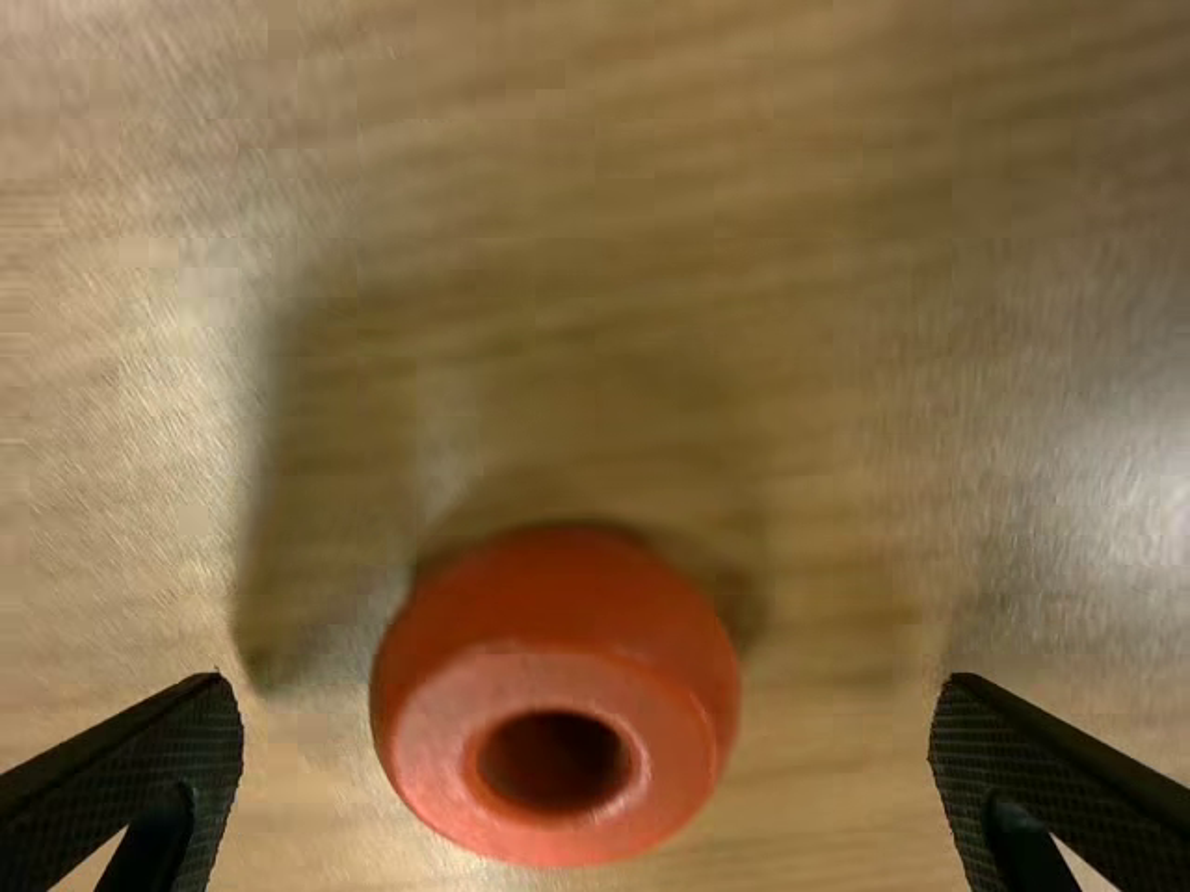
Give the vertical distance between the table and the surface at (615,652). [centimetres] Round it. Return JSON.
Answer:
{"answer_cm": 2}
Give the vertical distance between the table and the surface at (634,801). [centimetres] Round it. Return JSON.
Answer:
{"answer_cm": 2}
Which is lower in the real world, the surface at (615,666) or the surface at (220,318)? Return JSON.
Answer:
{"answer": "surface at (220,318)"}
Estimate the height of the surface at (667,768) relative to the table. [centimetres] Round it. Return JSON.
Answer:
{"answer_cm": 2}
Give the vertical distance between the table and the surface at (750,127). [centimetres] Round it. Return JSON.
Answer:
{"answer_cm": 0}
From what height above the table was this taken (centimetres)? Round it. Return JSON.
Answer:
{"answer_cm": 7}
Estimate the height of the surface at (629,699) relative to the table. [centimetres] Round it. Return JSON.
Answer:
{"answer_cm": 2}
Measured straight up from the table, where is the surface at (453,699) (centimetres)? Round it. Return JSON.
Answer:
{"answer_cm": 2}
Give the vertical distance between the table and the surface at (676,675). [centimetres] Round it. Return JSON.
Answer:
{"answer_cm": 2}
